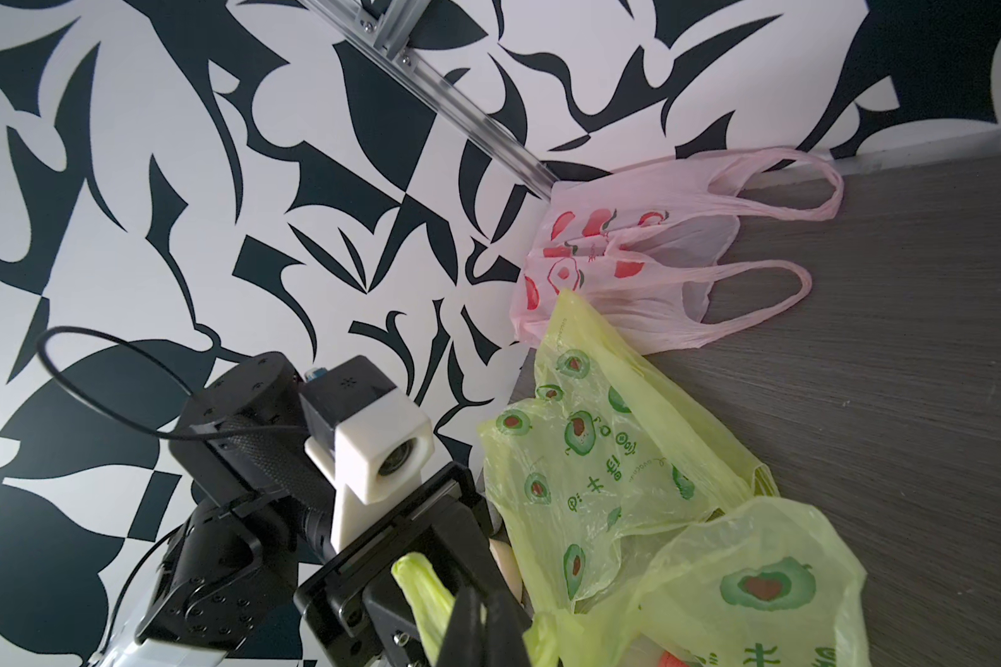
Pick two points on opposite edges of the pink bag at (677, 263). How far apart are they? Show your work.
Actual size: about 23.3 cm
Opposite edges: (665, 162), (688, 347)
Size in the image = sqrt((688 - 665)^2 + (347 - 162)^2) = 186 px
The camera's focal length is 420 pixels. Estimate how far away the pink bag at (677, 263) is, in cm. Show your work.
Distance from the camera = focal length * actual size / size in the image = 420 * 23.3 / 186 = 52.6 cm
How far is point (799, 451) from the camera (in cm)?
37.8
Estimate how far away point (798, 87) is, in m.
0.406
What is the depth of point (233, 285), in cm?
58.5
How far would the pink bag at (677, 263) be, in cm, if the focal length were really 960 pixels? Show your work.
Distance from the camera = focal length * actual size / size in the image = 960 * 23.3 / 186 = 120.3 cm
